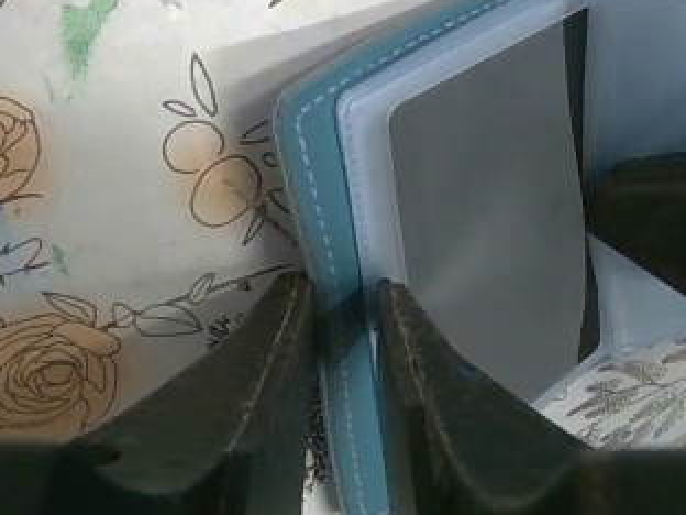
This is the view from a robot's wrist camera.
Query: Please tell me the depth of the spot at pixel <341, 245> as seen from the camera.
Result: 14.1 centimeters
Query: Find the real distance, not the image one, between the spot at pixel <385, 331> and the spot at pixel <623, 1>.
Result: 8.2 centimeters
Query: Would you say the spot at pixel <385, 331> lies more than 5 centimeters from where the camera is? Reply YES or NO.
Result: YES
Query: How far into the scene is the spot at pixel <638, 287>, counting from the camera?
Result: 19.6 centimeters
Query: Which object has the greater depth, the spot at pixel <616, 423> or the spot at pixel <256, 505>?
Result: the spot at pixel <616, 423>
